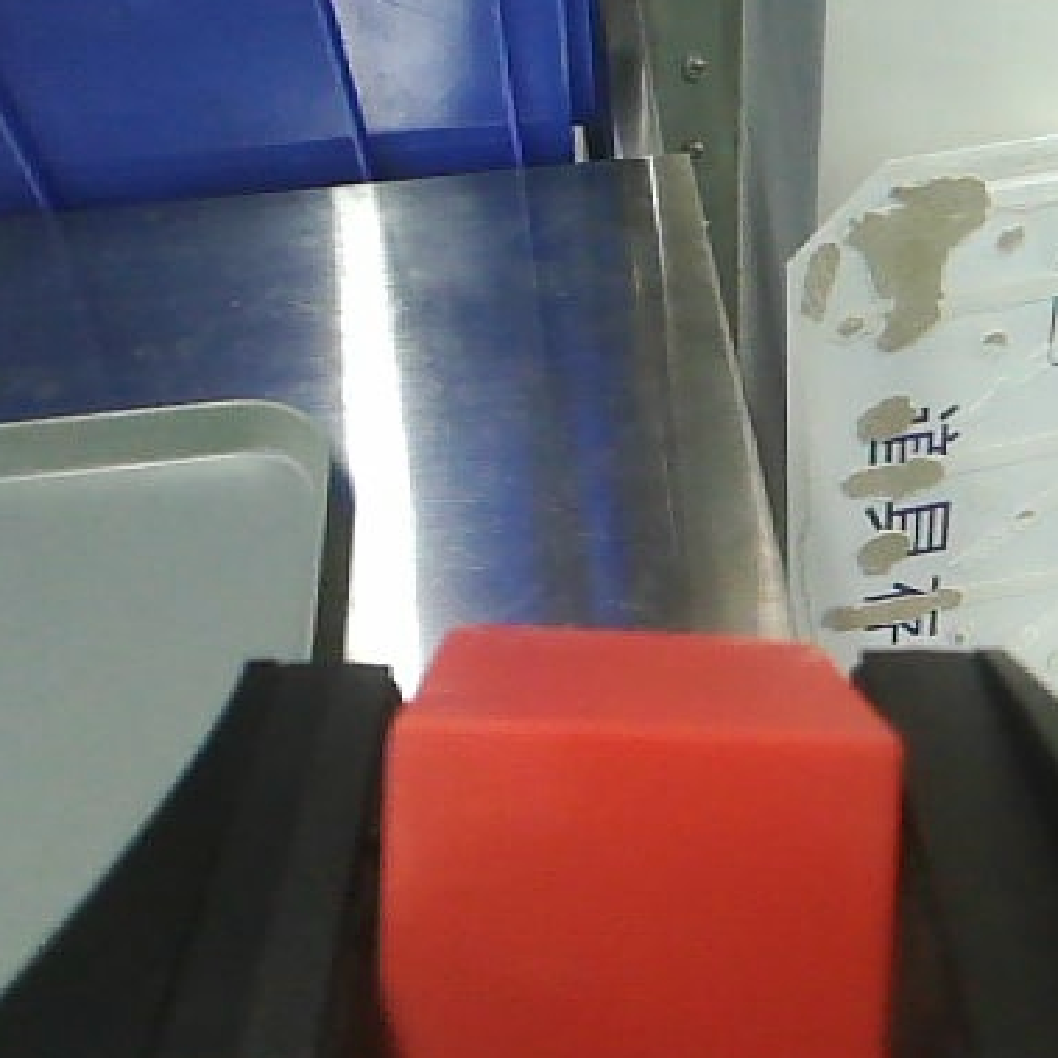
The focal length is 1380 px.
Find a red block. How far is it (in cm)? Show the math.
Location: (637, 875)
Edges: (386, 859), (894, 859)
Span in pixels = 894 - 386 = 508 px
True span: about 3.1 cm
Depth = focal length * true span / span in pixels = 1380 * 3.1 / 508 = 8.4 cm
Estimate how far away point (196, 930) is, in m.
0.078
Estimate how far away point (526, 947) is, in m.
0.079
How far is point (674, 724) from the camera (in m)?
0.084
